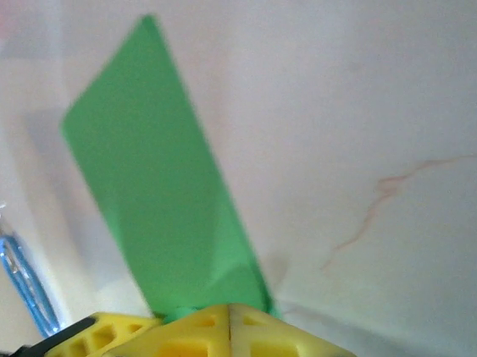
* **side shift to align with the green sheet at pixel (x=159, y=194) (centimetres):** left: 2.7
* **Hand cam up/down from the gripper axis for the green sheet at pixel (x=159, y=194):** up
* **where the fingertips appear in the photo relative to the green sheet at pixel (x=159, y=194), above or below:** below
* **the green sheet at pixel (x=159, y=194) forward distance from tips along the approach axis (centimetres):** 4.9
